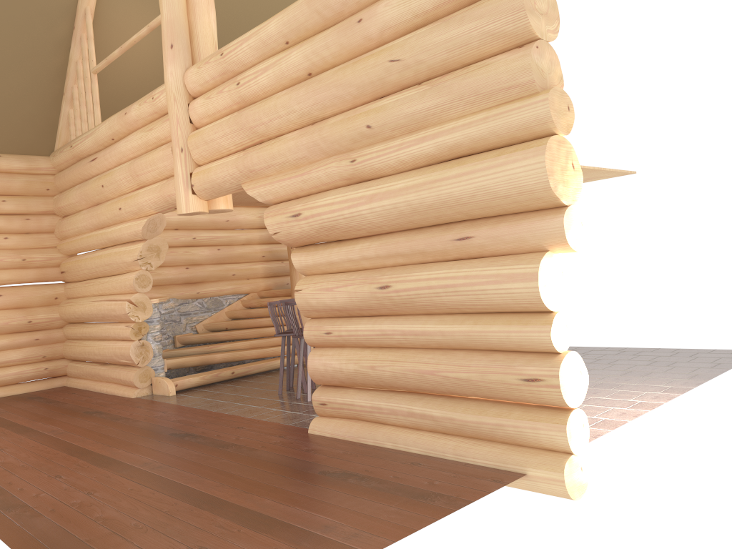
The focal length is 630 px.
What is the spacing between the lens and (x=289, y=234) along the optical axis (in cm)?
670

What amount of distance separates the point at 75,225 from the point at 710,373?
33.6 feet

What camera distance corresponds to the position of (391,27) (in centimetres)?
565

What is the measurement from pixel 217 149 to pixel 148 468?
387 cm

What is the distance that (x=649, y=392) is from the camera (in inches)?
277

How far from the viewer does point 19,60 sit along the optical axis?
1083cm

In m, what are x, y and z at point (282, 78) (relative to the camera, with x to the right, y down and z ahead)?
(-0.90, -2.11, 6.84)

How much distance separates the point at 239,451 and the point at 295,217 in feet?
7.83

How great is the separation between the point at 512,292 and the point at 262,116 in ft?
12.0

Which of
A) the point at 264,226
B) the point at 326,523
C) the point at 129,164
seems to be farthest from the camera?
the point at 264,226

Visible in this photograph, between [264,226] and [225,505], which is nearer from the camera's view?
[225,505]

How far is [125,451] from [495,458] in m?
3.84

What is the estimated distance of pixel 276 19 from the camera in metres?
6.73

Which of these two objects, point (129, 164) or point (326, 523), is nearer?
point (326, 523)

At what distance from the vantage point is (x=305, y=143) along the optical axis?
21.1 ft

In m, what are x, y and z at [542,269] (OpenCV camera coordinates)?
(1.29, -0.03, 4.63)

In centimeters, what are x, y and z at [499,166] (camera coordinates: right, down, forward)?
(100, -80, 474)

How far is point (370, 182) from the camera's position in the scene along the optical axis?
232 inches

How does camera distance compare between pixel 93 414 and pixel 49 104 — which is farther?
pixel 49 104

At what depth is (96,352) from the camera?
1088 cm

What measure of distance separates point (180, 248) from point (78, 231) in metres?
1.76

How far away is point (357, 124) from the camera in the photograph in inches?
231

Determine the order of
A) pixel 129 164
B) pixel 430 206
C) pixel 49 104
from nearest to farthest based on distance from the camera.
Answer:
pixel 430 206 → pixel 129 164 → pixel 49 104
